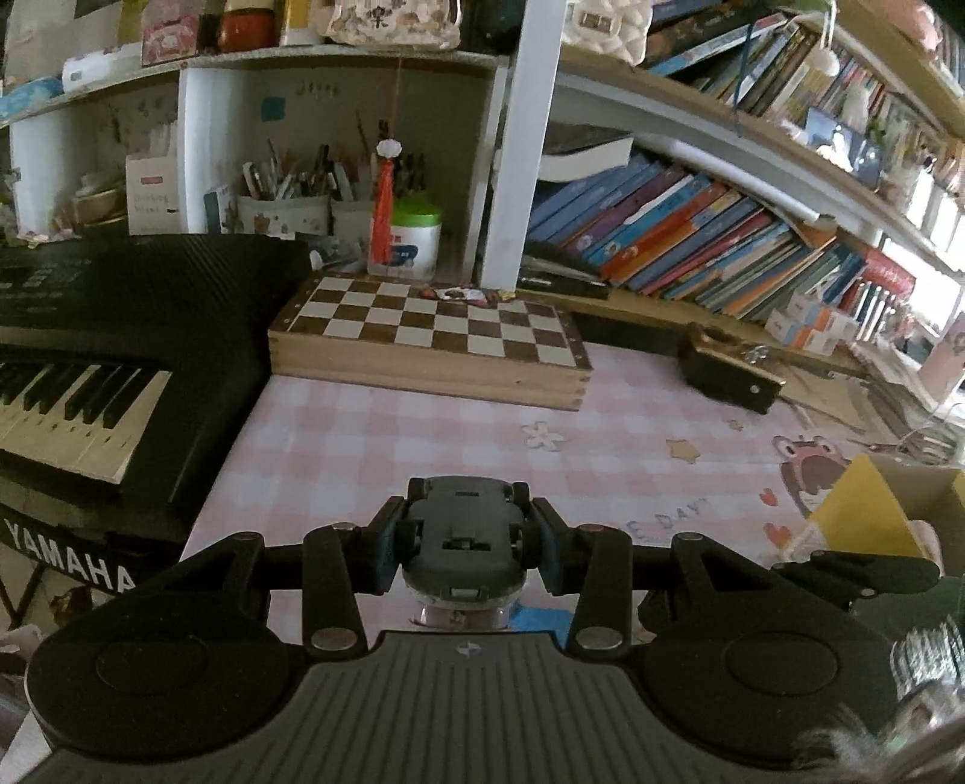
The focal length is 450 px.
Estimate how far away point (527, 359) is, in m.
0.384
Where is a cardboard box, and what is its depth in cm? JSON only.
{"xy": [792, 333], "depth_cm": 56.7}
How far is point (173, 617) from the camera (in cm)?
5.6
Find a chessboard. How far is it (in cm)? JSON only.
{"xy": [353, 330], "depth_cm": 38.1}
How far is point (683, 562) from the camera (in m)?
0.080
